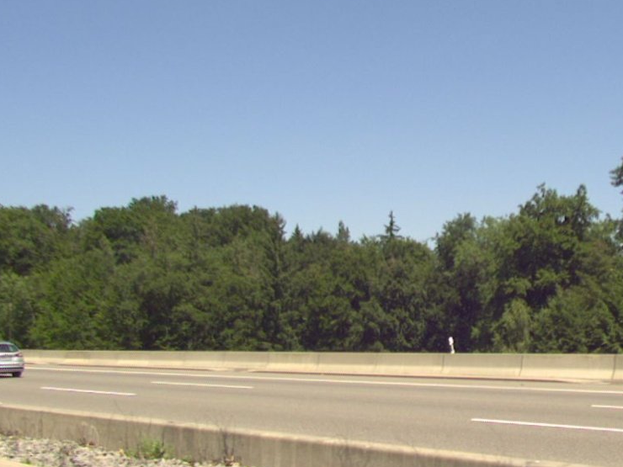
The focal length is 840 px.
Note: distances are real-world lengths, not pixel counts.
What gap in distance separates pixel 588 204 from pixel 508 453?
6032cm

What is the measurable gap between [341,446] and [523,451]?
248 cm

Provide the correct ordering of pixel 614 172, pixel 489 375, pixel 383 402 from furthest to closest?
pixel 614 172 → pixel 489 375 → pixel 383 402

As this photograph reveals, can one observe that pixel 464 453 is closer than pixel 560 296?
Yes

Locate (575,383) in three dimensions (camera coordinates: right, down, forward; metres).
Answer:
(7.93, 4.34, 24.26)

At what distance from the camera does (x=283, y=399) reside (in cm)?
2025

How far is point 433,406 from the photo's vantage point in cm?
1721

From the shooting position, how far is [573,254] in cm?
6727

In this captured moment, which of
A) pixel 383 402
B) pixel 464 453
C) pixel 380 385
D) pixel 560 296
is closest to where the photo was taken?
pixel 464 453

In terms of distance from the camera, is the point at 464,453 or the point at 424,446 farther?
the point at 424,446

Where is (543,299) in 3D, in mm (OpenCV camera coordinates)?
(19551, 5287, 69095)

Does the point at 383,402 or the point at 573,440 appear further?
the point at 383,402

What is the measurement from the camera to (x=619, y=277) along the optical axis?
62.5 meters

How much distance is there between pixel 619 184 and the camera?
249 ft

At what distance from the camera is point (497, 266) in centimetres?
7181

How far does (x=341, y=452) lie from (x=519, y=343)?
5744cm

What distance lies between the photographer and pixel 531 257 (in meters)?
67.5

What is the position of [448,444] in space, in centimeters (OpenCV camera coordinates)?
(187, 282, 1124)

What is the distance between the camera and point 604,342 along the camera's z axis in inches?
2242

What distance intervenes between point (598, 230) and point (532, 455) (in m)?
58.1

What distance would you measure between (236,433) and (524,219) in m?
57.7

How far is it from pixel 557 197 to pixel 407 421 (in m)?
58.5

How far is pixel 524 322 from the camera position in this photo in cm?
6448
